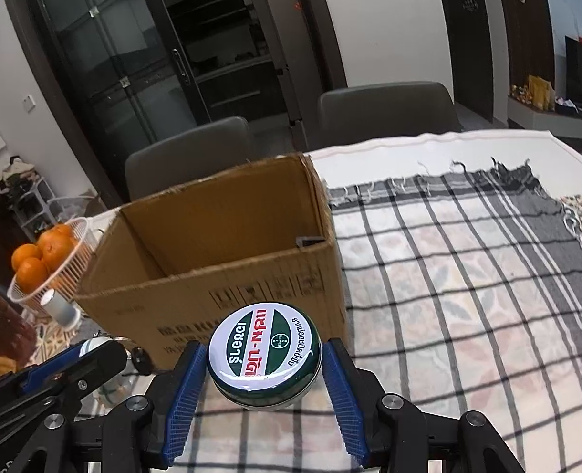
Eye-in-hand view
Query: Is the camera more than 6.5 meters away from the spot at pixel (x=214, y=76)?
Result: no
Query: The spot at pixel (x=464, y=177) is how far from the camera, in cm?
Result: 46.7 centimeters
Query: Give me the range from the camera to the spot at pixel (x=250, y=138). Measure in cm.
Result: 66.6 centimeters
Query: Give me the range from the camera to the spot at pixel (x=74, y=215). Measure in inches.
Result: 56.7 inches
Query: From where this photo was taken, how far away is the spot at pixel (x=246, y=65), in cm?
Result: 289.6 centimeters
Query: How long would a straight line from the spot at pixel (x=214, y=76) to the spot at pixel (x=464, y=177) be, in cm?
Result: 323.2 centimeters
